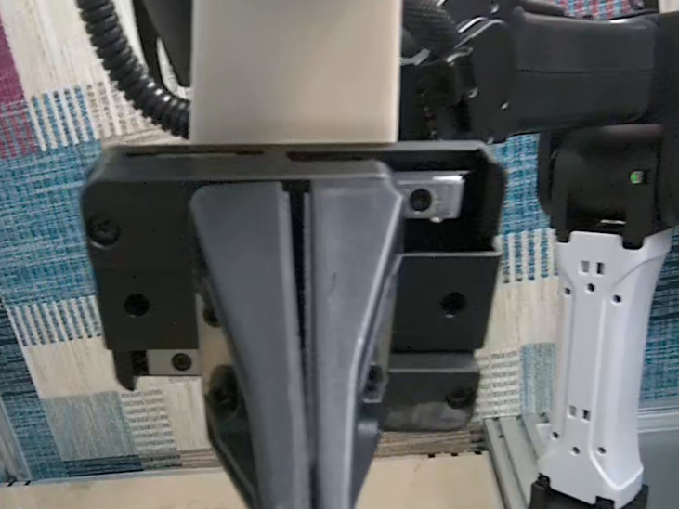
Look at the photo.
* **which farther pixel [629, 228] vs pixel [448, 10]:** Pixel [629, 228].
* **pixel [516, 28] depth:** 0.289 meters.
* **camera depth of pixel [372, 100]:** 0.143 meters.
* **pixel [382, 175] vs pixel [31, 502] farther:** Pixel [31, 502].
